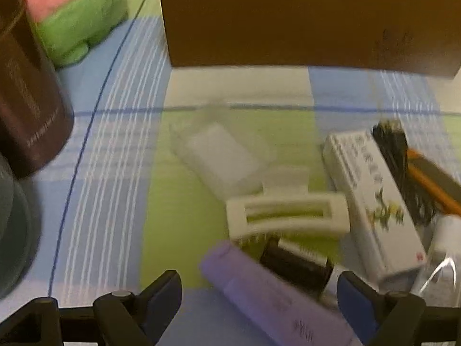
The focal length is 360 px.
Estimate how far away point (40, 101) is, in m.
0.244
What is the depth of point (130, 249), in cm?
25.0
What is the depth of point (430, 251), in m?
0.242
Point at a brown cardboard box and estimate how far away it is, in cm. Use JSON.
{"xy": [392, 5], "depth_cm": 29.0}
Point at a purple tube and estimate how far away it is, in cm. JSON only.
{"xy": [312, 334], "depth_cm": 21.2}
